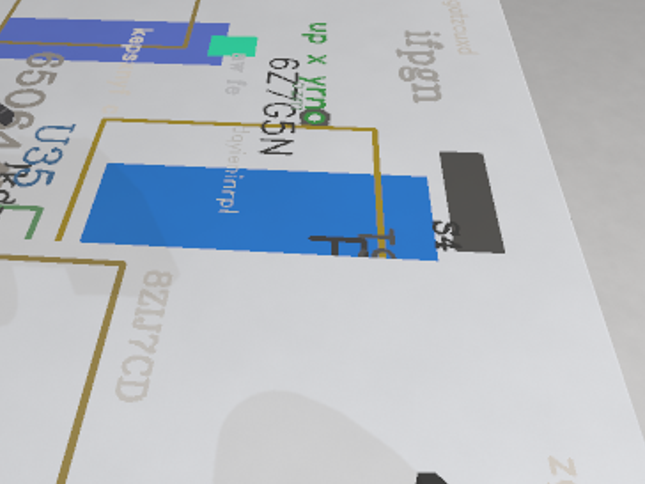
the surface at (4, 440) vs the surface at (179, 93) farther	The surface at (179, 93)
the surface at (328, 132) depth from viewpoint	302 mm
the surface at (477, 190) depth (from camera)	280 mm
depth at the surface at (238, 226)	255 mm
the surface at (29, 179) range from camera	266 mm
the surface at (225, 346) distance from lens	213 mm
